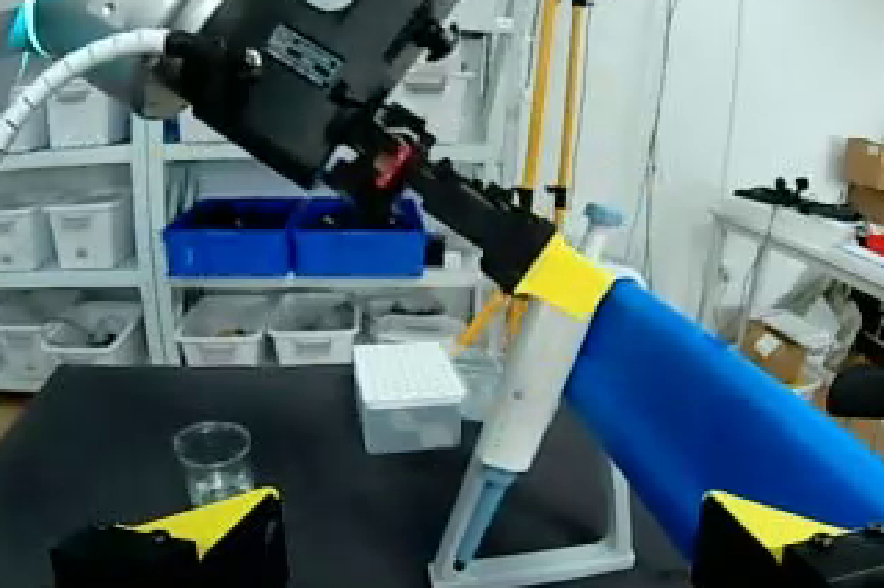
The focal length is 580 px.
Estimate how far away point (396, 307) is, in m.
2.311
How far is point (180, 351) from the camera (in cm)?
180.1
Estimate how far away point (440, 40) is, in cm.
23.3
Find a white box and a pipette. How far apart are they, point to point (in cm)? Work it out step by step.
White box: pixel (410, 390), depth ≈ 58.2 cm
Pipette: pixel (506, 434), depth ≈ 29.5 cm
Offset in the image plane ≈ 9.6 cm
Depth offset = 58.2 - 29.5 = 28.7 cm
Total distance = √(offset in the image plane² + depth offset²) = √(9.6² + 28.7²) = 30.3 cm
